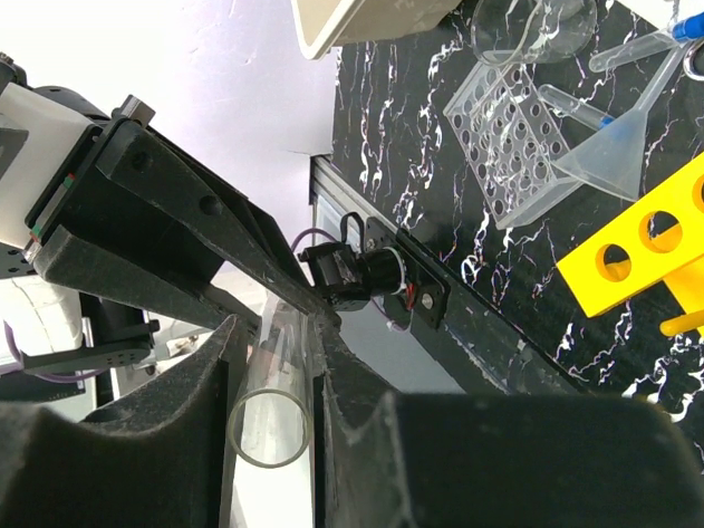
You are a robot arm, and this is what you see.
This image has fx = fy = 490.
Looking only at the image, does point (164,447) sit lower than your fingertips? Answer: Yes.
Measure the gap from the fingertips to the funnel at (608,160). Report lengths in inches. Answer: Measured from the fingertips, the funnel at (608,160) is 11.4 inches away.
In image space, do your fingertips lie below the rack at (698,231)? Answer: Yes.
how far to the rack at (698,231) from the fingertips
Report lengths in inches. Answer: The separation between the fingertips and the rack at (698,231) measures 8.3 inches.
